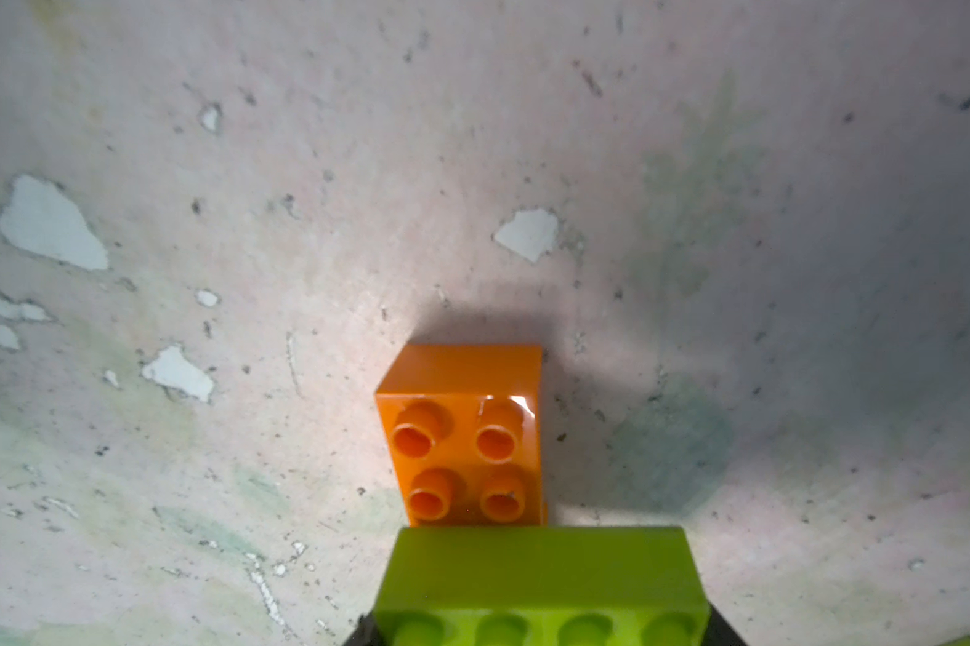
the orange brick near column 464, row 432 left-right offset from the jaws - Left: 0.013m.
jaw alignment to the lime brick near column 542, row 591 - Right: 0.002m; up: 0.021m.
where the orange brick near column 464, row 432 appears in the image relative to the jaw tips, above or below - Above.
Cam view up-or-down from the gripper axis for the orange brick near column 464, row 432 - Up.
